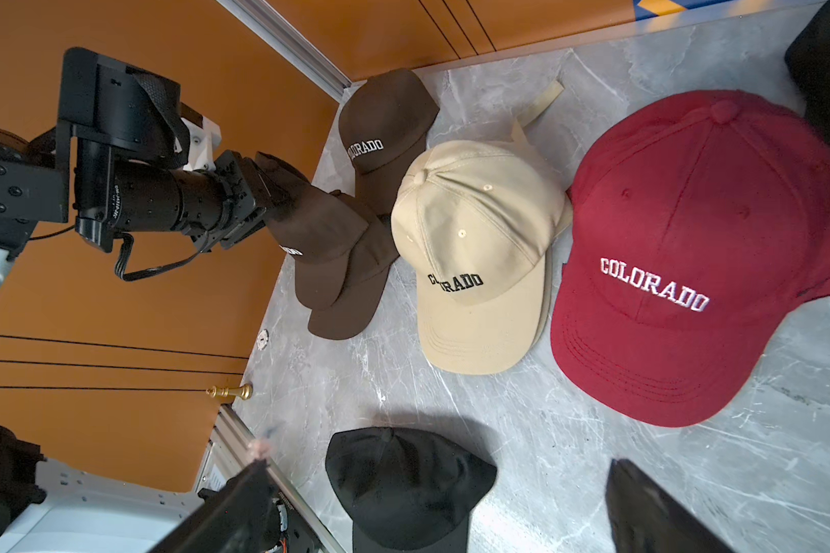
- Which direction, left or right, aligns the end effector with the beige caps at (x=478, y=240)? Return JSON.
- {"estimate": "right"}
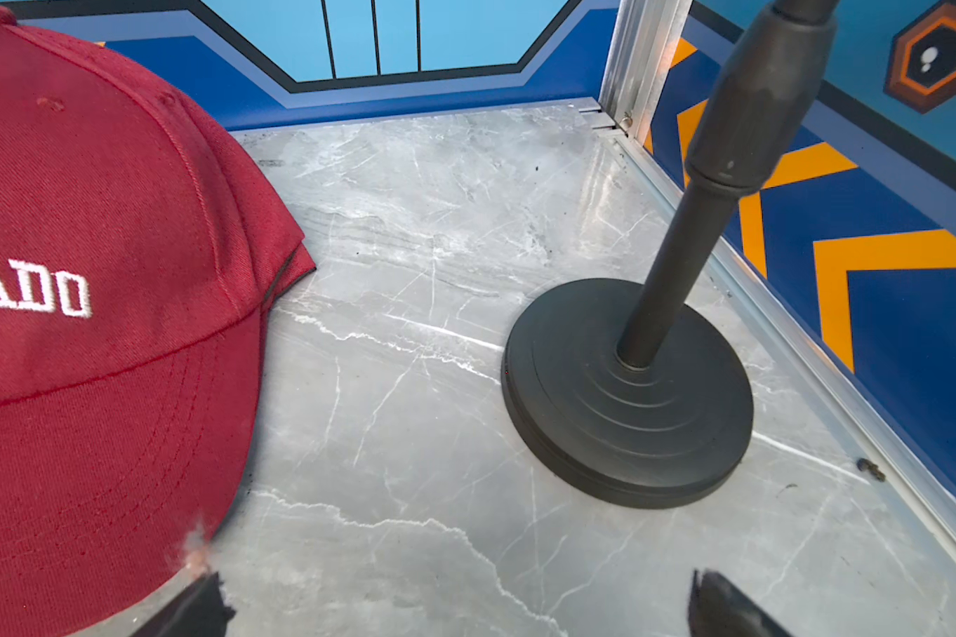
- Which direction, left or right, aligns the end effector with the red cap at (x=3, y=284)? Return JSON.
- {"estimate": "left"}
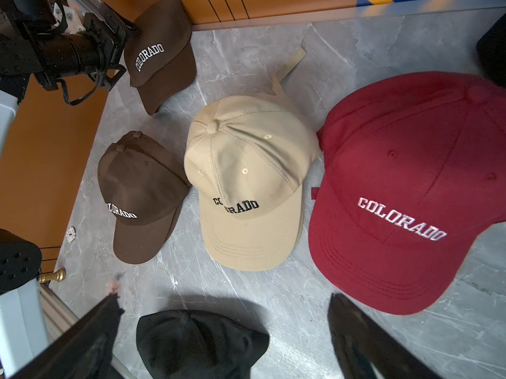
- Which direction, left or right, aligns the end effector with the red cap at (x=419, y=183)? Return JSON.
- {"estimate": "right"}
